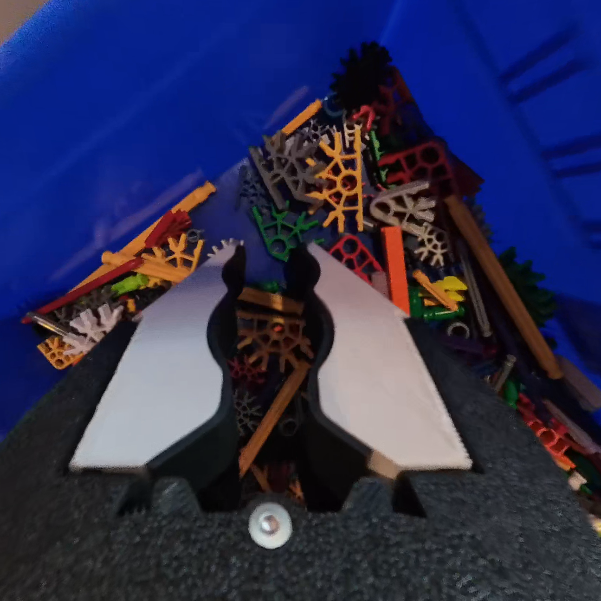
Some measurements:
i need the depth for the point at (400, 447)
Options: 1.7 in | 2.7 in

2.7 in

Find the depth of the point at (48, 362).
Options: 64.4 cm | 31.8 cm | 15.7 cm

15.7 cm

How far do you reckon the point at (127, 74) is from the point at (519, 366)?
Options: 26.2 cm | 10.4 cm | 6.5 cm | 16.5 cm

16.5 cm

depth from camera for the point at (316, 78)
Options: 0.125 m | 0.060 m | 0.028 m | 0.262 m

0.125 m

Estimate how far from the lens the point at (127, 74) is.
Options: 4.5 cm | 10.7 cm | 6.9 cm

6.9 cm

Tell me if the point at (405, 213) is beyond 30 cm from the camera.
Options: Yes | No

No

